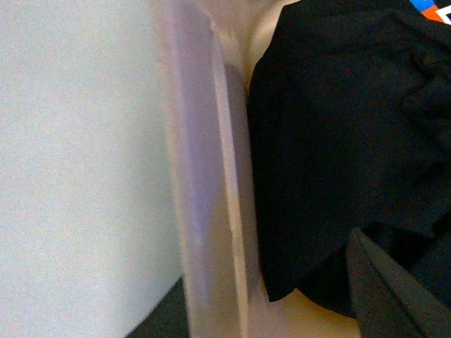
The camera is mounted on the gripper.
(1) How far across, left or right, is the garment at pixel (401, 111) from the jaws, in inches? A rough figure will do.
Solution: 3 in right
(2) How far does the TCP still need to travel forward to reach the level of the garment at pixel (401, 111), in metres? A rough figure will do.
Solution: 0.13 m
